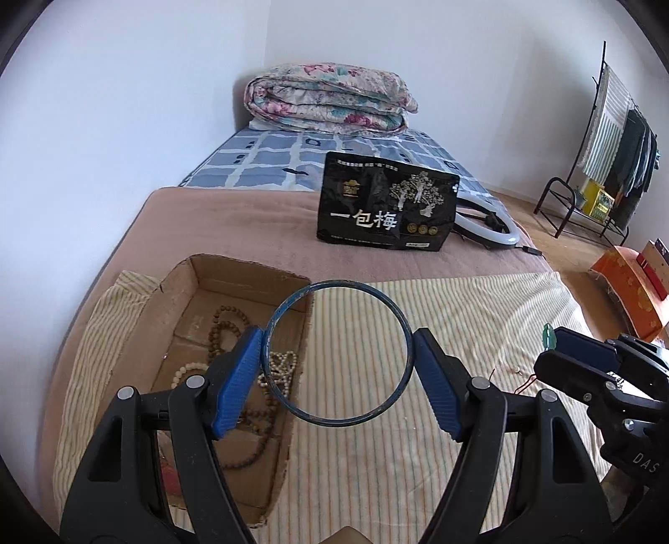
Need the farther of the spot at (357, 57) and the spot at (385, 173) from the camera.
The spot at (357, 57) sits farther back.
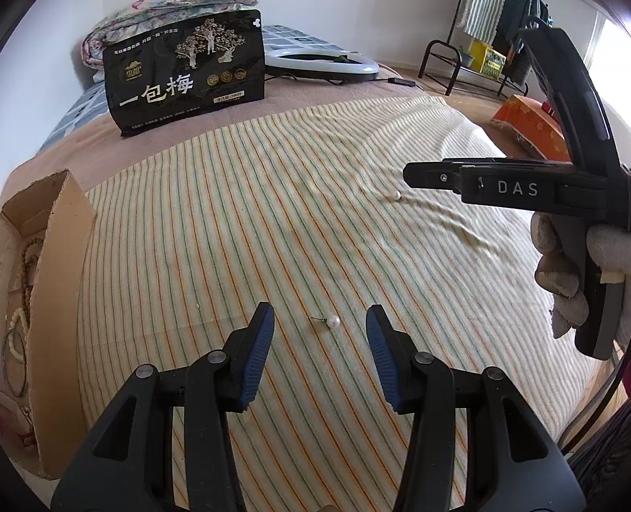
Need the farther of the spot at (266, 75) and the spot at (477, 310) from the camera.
The spot at (266, 75) sits farther back.
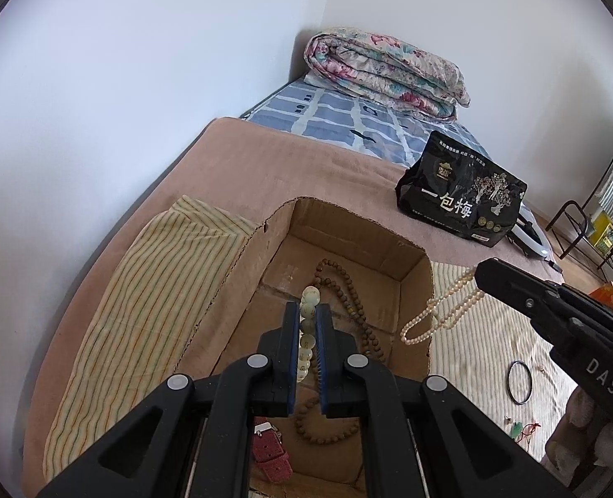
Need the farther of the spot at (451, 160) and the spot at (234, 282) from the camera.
The spot at (451, 160) sits farther back.
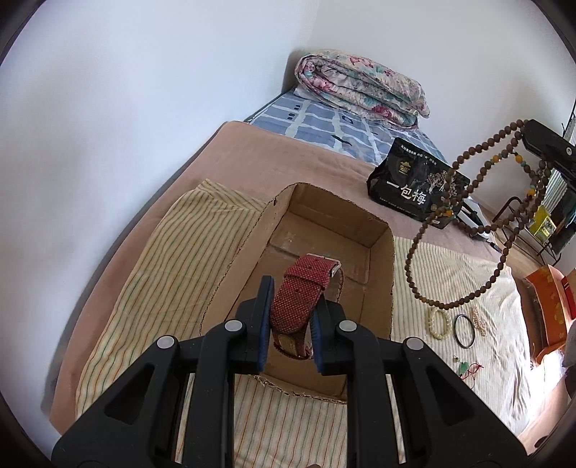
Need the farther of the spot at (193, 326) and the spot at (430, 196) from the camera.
The spot at (430, 196) sits farther back.
